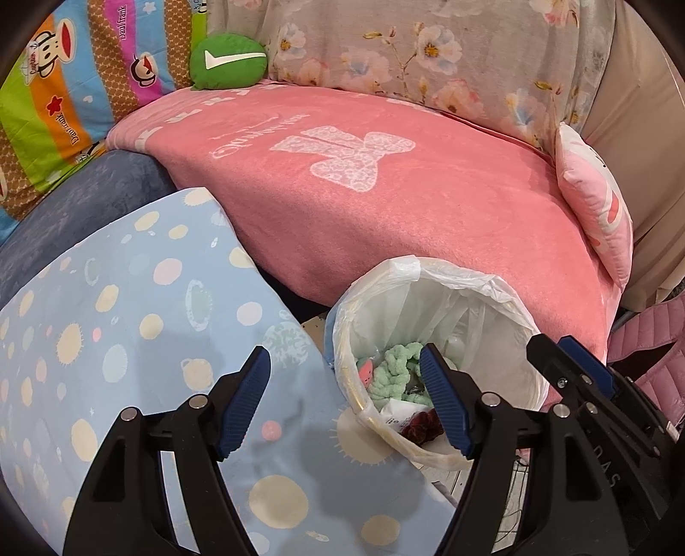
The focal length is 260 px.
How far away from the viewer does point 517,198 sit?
42.8cm

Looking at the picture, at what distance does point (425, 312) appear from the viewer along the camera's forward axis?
376 mm

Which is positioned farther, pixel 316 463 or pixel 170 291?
pixel 170 291

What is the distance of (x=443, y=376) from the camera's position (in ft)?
0.303

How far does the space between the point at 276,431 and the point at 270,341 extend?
0.303 feet

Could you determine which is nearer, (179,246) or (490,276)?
(490,276)

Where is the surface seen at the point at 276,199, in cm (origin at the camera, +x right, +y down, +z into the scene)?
(-10.7, -12.4, 39.8)

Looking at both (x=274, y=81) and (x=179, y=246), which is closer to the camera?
(x=179, y=246)

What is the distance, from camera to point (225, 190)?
1.438 ft

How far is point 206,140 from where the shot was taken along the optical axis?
461 millimetres

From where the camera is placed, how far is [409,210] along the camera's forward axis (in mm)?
358

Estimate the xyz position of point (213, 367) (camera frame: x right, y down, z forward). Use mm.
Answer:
(-131, 90, 232)

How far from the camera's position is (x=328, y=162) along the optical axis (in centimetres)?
41.2

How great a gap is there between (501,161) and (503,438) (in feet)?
2.275

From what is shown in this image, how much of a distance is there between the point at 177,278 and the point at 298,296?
0.260m

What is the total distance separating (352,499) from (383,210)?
34.0 cm

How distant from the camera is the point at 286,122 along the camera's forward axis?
541 millimetres

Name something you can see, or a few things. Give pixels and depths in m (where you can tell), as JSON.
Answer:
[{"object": "white plastic bag", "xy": [377, 282], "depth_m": 0.296}, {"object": "pink blanket", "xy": [385, 197], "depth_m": 0.369}, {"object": "blue dotted cushion", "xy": [129, 342], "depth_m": 0.226}, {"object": "green round pillow", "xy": [229, 62]}]
